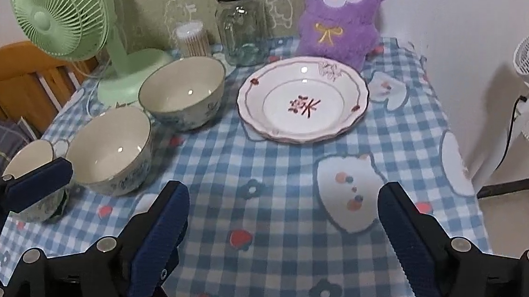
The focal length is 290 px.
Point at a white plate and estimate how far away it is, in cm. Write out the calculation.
Pixel: (302, 99)
Opposite edges: (237, 100), (367, 100)
Size in pixels = 367 - 237 = 130 px
Actual size ≈ 17.2 cm
Depth = focal length · actual size / size in pixels = 290 · 17.2 / 130 = 38.4 cm
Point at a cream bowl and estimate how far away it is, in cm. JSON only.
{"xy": [182, 95], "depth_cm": 40.8}
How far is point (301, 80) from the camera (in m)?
0.44
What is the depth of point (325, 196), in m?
0.30
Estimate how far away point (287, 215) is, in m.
0.29
